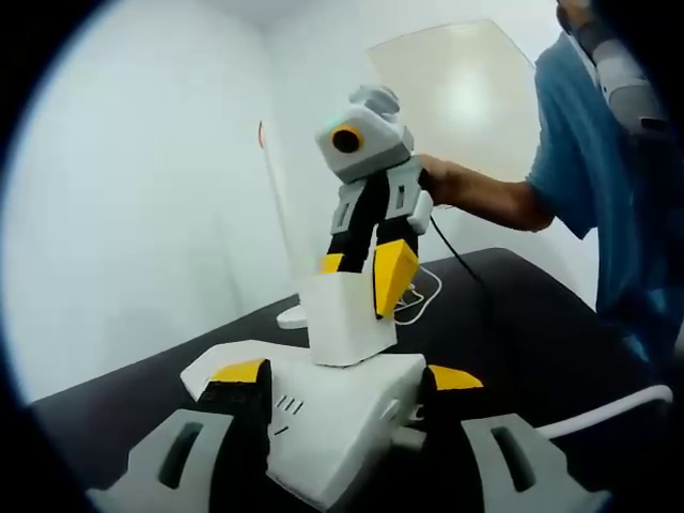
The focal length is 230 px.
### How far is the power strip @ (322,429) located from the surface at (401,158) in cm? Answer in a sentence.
The distance separating the power strip @ (322,429) and the surface at (401,158) is roughly 18.9 cm.

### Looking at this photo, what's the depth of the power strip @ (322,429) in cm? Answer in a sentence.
The power strip @ (322,429) is at a depth of 7.1 cm.

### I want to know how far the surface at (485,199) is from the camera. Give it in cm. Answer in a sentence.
The distance from the camera to the surface at (485,199) is 22.2 cm.

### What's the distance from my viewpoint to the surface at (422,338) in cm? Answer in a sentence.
The depth of the surface at (422,338) is 20.7 cm.

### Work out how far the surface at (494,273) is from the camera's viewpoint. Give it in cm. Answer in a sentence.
From where the picture was taken, the surface at (494,273) is about 33.5 cm away.

